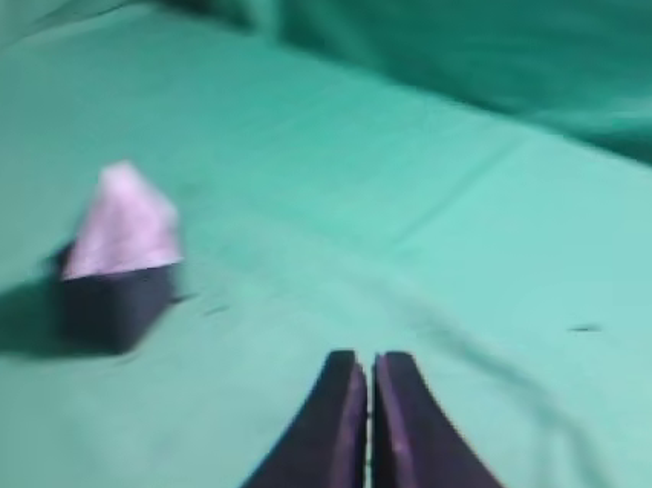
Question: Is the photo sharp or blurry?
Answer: The photo is blurry, with soft edges throughout.

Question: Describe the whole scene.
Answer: A green surface that looks like fabric fills most of the view, with creases and a darker green area at the top. On the left is a dark, boxy object with a pale pink, pointed shape on top. Two dark gripper fingers come up from the bottom edge.

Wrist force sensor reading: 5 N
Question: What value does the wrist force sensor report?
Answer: 5 N

Question: Tell me the distance from the camera to the pyramid at (124, 221). Use inches. Just the number.
Answer: 19.2

Question: Say the depth of the point at (268, 132). Use inches. Just the number.
Answer: 30.1

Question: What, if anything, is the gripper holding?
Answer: The gripper doesn't appear to be holding anything.

Question: Determine whether the cube at (112, 303) is positioned at a distance of less than 8.2in from the camera.
Answer: no

